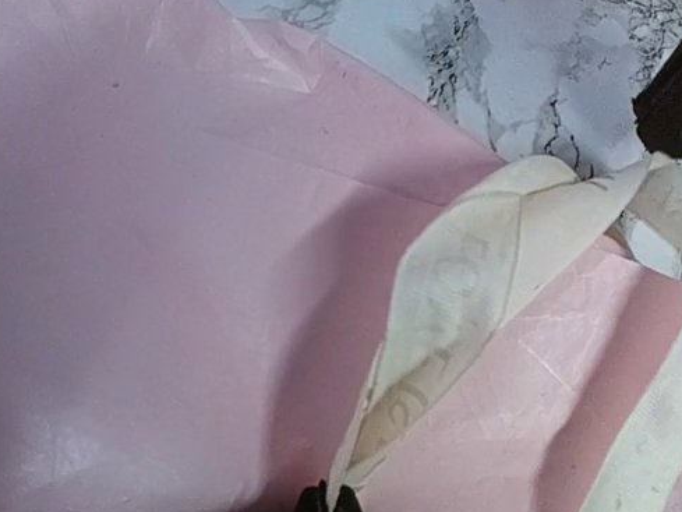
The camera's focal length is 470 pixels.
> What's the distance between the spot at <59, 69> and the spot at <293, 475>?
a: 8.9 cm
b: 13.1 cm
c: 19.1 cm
b
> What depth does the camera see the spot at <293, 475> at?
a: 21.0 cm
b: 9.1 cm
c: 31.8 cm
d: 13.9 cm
b
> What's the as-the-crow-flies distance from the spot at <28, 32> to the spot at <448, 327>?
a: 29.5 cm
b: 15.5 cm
b
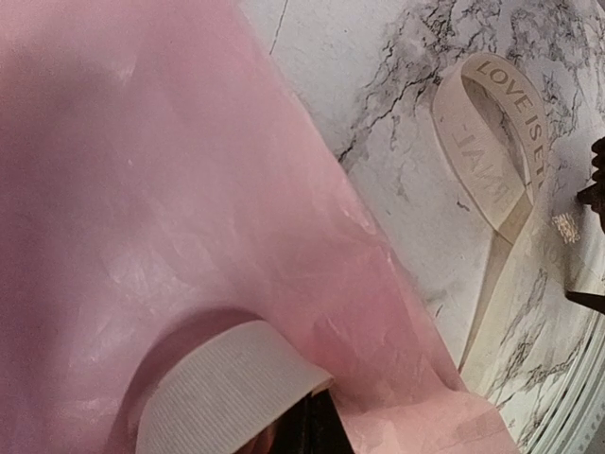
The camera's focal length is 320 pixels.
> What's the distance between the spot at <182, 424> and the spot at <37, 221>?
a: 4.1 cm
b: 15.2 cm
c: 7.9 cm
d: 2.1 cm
c
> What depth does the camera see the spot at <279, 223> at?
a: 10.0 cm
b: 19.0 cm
a
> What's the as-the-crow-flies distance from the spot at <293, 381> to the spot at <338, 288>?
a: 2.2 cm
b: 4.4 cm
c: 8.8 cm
b
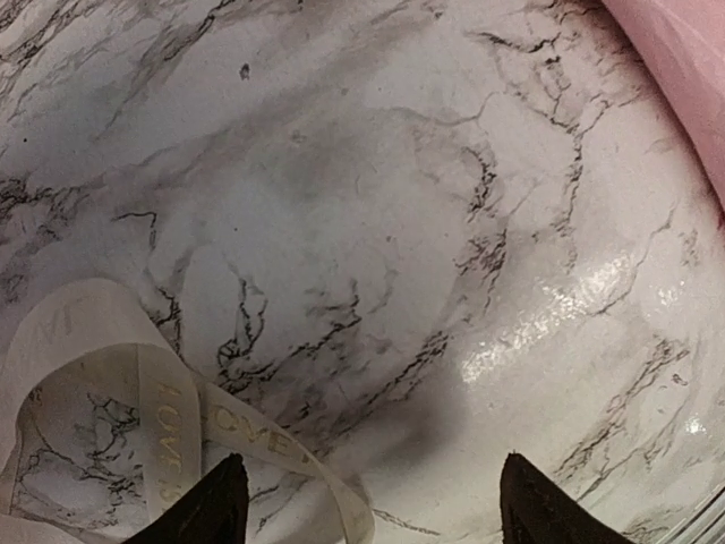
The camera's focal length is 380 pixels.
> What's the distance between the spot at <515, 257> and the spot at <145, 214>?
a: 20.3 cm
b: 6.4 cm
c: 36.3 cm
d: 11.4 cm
d
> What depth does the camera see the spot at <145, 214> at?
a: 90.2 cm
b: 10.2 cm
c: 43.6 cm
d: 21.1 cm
b
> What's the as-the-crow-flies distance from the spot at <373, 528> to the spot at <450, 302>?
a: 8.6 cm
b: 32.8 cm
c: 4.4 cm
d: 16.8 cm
a
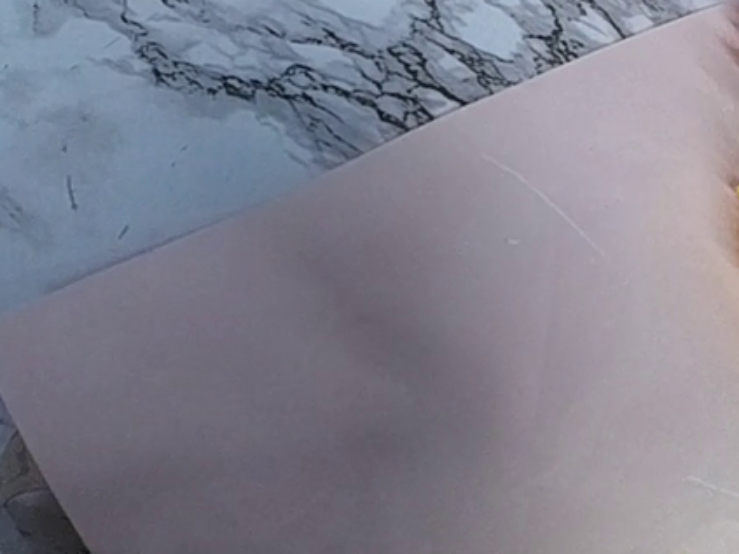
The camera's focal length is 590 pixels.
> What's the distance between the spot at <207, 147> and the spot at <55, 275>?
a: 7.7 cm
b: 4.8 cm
b
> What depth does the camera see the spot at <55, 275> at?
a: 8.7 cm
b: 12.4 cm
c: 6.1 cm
b
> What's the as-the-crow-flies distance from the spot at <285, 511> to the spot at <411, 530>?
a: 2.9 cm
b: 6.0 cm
a
